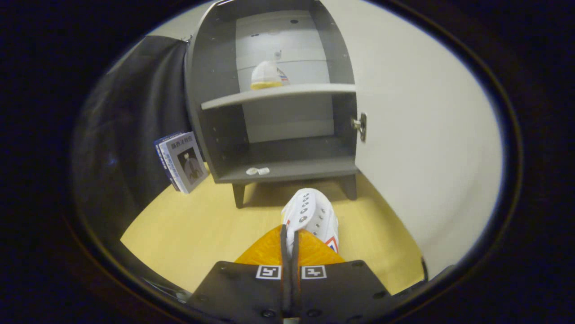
(1) what depth is the book near [183, 159] at
Solution: 47.6 cm
(2) Need the closer of the yellow floor near [197, 229] and the spot at pixel [285, 73] to the camera.
Solution: the yellow floor near [197, 229]
(3) Is the spot at pixel [255, 109] further back in the scene than the grey shoe cabinet near [211, 90]?
Solution: yes
